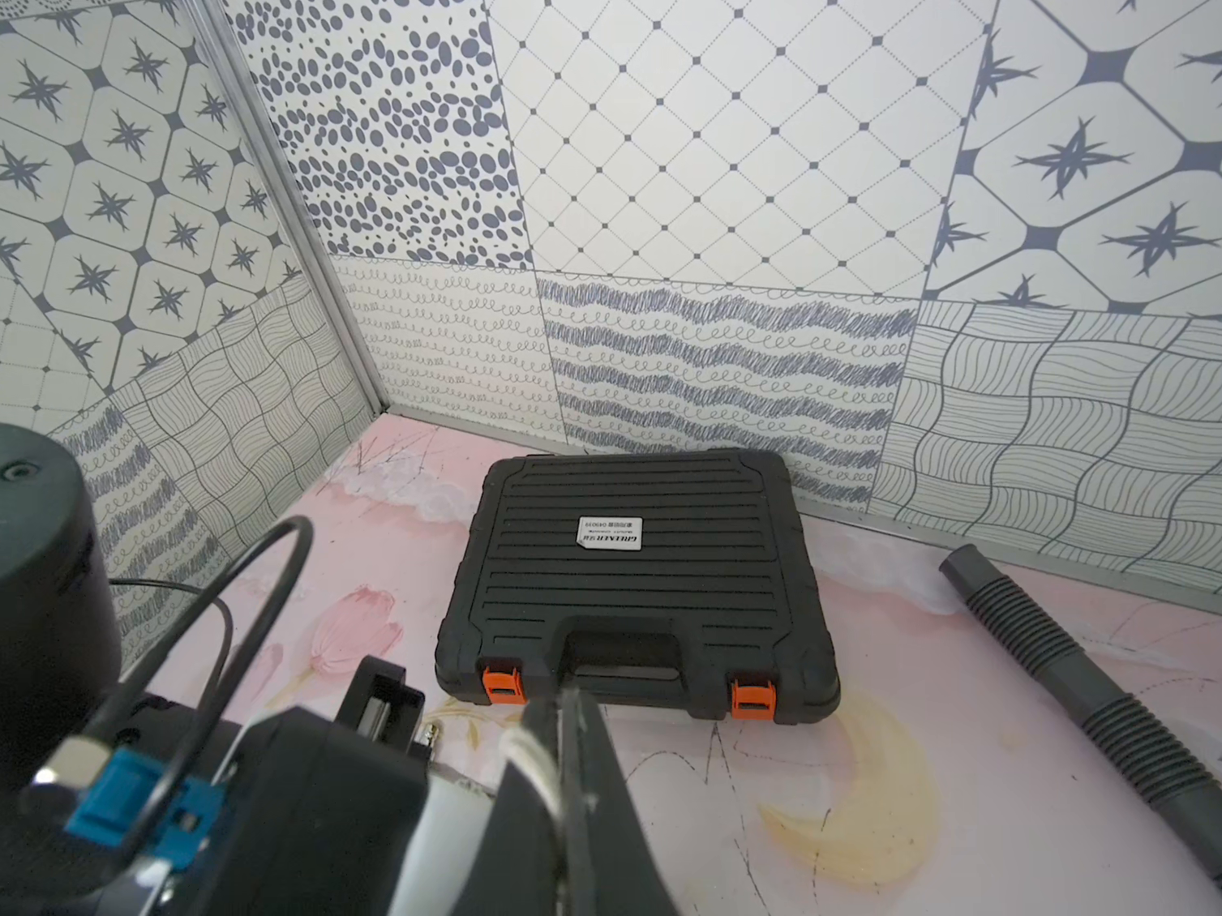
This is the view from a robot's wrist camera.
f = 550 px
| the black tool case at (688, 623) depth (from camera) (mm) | 503 |
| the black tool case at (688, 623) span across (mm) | 359 |
